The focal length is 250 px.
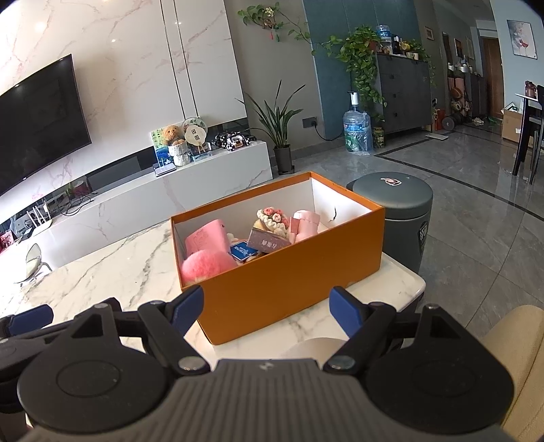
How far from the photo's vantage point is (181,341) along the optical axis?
6.7 centimetres

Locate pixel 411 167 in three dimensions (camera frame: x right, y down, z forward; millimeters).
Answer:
(1165, -500, 1786)

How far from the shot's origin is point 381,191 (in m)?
0.636

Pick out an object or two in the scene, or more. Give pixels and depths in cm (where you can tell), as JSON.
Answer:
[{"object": "blue card", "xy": [243, 252], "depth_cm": 37.5}, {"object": "beige chair", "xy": [510, 343]}, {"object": "dark small carton", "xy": [267, 242], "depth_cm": 33.9}, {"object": "pink fluffy ball", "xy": [206, 265], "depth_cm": 29.4}, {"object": "pink case", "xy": [206, 240], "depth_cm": 40.2}, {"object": "open orange box", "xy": [289, 282], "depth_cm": 32.4}]

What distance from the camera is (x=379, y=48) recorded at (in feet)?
6.516

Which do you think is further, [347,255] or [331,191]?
[331,191]

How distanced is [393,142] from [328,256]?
8.508 feet

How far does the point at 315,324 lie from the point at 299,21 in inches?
96.72

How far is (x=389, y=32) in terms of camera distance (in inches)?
78.77

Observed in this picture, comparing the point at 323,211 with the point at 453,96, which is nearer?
the point at 323,211

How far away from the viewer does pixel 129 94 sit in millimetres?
1432

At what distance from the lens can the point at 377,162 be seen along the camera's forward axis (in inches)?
77.62

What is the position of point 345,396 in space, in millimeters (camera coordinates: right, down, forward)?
(17, 36, 44)

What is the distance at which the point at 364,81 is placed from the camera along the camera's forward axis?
208.5cm

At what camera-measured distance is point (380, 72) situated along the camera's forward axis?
6.469 ft

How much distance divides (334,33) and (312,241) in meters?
2.579

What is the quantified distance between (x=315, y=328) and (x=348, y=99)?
8.448 ft

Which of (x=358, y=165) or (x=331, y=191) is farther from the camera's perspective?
(x=358, y=165)
